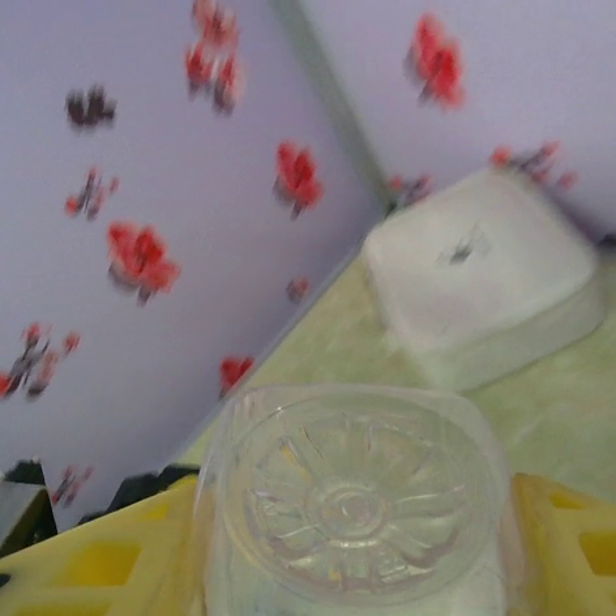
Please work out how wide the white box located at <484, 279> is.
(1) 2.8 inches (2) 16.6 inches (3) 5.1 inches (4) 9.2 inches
4
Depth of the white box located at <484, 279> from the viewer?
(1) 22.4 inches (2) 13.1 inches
1
